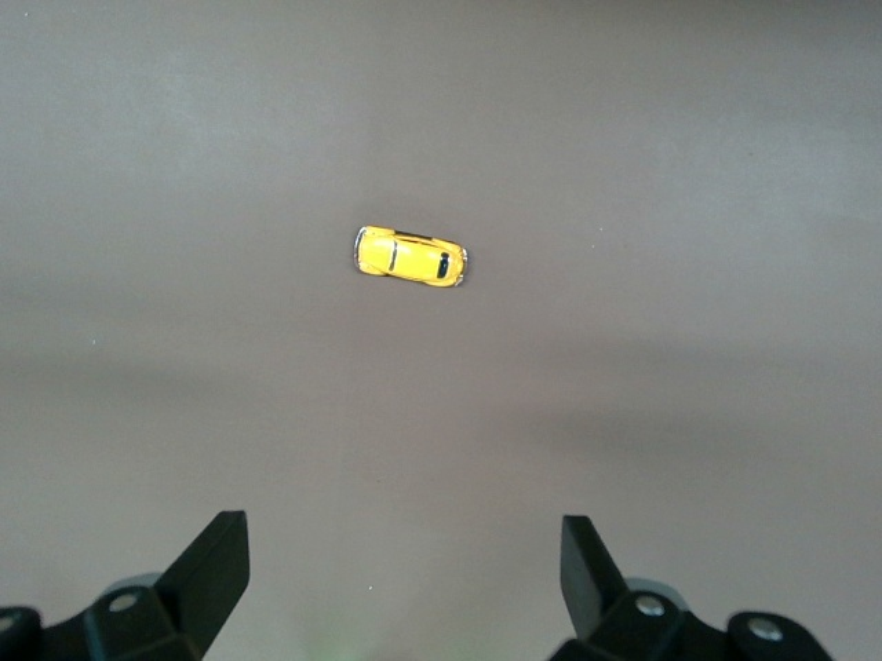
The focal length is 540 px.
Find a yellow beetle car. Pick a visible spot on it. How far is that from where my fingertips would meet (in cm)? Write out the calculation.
Where the fingertips would meet: pixel (409, 526), depth ≈ 16.4 cm
Yellow beetle car: pixel (427, 260), depth ≈ 52.0 cm
Forward = object depth - fingertip depth = 52.0 - 16.4 = 35.6 cm
Right of the fingertips ≈ -0.5 cm
Down from the fingertips ≈ -12.9 cm
Total distance = √(forward² + right² + down²) = √(35.6² + (-0.5)² + (-12.9)²) = 37.9 cm
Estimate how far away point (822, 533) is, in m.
0.612
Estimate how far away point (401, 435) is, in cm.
59.3
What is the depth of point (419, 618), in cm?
64.4
